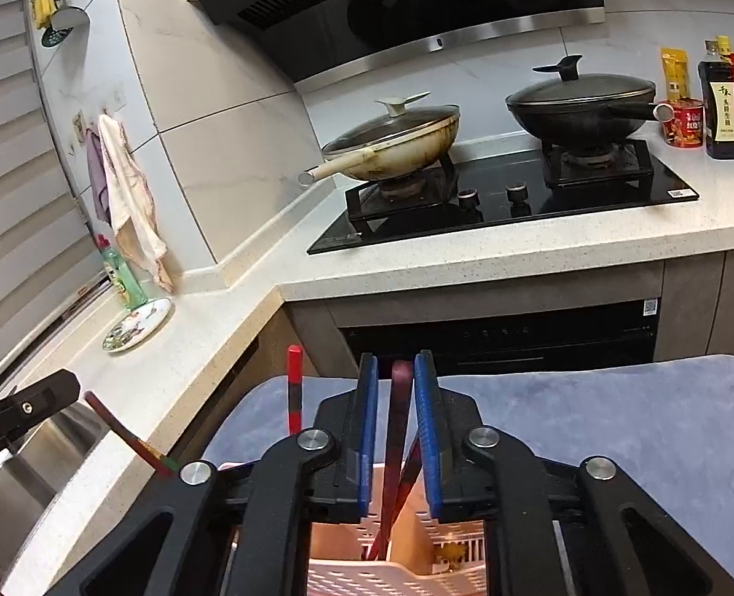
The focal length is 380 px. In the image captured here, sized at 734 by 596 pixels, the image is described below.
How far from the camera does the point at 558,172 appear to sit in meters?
0.671

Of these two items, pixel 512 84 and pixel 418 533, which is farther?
pixel 512 84

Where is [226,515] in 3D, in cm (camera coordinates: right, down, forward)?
(-3.0, 4.6, 6.7)

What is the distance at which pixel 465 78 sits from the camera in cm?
88.9

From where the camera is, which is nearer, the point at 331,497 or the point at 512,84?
the point at 331,497

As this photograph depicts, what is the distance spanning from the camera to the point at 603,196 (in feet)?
1.828

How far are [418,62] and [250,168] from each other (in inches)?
21.32

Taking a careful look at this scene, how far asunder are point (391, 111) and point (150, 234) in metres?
0.582

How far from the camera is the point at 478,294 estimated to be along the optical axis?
1.933ft

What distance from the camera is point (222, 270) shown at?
76.6cm

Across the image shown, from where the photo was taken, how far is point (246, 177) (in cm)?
85.2

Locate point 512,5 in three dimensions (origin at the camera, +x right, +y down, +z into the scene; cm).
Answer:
(33.7, -69.5, 66.2)

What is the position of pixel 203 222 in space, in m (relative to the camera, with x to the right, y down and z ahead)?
(-0.343, -0.152, 0.733)

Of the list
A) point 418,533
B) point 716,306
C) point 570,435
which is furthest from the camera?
point 716,306

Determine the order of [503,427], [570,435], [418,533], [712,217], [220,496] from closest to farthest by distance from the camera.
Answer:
[220,496] → [418,533] → [570,435] → [503,427] → [712,217]

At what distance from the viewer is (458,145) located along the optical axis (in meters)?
0.997

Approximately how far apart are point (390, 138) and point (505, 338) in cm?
42.6

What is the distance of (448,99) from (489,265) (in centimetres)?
64.4

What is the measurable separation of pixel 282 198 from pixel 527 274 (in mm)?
687

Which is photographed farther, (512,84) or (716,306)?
(512,84)

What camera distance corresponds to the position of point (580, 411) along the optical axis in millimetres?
337

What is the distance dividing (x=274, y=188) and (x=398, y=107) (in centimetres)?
39.6

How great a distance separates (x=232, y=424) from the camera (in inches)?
19.69
